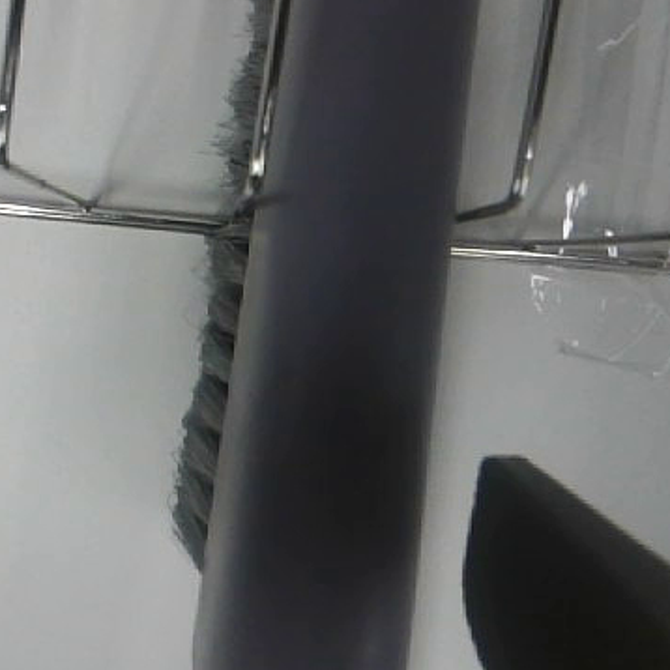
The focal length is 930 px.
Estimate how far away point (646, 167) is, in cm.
24.6
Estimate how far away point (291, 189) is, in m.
0.149
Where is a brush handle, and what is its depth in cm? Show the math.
Position in the image: (313, 547)
Edge pixels: (244, 303), (438, 324)
Apparent span = sqrt((438 - 244)^2 + (324 - 303)^2) = 195 px
Real span: about 3.1 cm
Depth = focal length * real span / apparent span = 930 * 3.1 / 195 = 14.8 cm
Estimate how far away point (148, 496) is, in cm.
25.2
